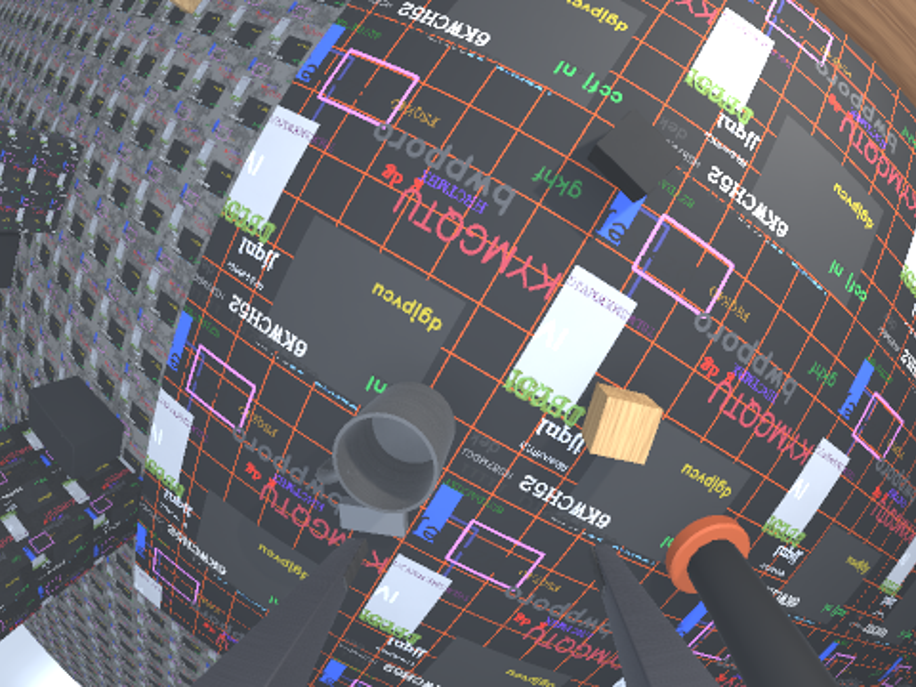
Q1. how to center the jaws on the block at <634, 157>? left or right, up or down, how much
I need it in mm.
A1. Shift 106 mm right and 195 mm up.

Q2. By how much, and which way, is the point at <380, 283> off to the side of the gripper? I need it in mm.
A2. That's 94 mm left.

Q3. The block at <621, 424> sits on which side of the fingers, left or right?
A3. I'm going with right.

